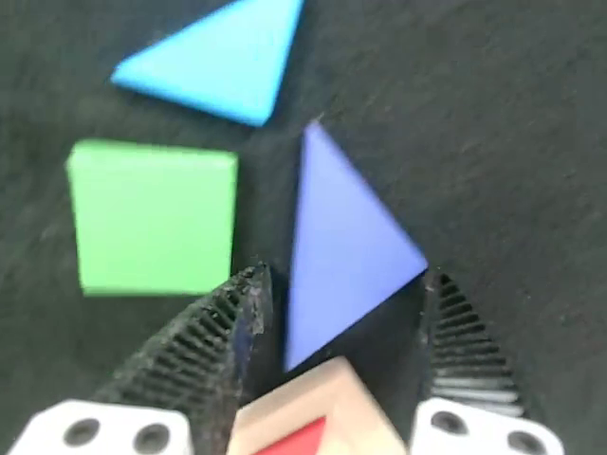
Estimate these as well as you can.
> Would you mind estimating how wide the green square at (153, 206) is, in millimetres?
38
